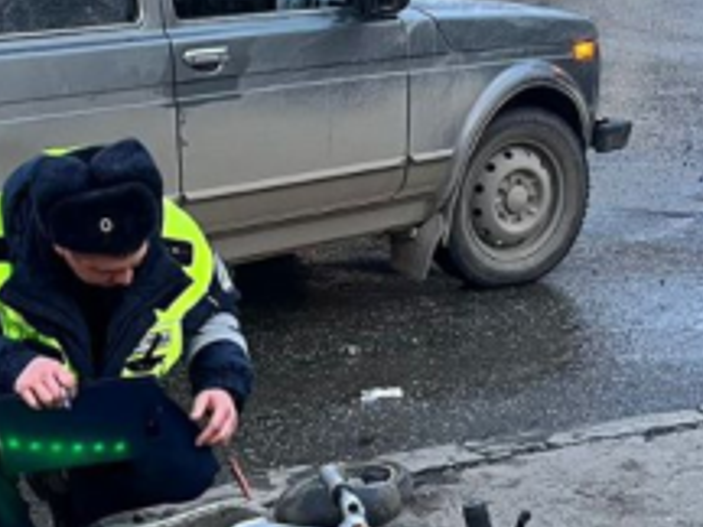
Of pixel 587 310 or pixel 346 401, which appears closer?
pixel 346 401

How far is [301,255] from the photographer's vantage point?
331 inches

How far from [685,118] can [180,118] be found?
711 cm

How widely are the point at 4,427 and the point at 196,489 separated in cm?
55

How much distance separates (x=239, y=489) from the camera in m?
4.69

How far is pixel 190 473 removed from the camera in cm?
430

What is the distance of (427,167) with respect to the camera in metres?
7.08

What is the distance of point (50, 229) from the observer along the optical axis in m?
3.84

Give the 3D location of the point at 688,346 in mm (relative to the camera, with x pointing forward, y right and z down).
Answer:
(7014, 1272, 314)

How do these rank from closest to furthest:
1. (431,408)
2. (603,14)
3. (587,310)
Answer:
(431,408)
(587,310)
(603,14)

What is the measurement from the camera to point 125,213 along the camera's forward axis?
3.82 metres

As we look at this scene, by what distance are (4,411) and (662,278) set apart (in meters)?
4.61

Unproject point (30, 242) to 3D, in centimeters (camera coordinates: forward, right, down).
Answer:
(396, -70, -5)

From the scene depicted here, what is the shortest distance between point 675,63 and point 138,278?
1203 centimetres

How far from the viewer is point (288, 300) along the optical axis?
25.1 ft

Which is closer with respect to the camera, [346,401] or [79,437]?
[79,437]

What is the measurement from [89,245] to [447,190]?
11.5 ft

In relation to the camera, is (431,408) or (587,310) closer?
(431,408)

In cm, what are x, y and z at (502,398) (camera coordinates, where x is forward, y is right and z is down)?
(633, 52, 46)

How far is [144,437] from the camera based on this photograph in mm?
4145

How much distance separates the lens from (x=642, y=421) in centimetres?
582

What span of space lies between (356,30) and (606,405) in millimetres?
1639

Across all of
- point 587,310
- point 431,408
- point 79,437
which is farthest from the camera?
point 587,310
